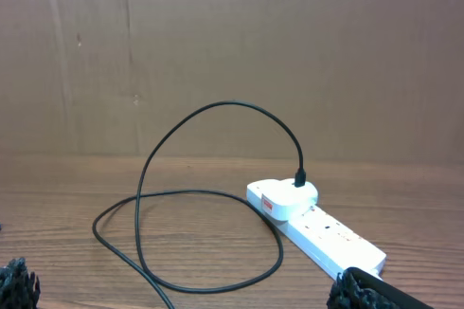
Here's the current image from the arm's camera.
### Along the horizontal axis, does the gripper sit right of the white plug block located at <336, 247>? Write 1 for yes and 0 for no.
0

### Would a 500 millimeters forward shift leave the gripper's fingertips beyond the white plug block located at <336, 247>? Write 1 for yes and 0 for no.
1

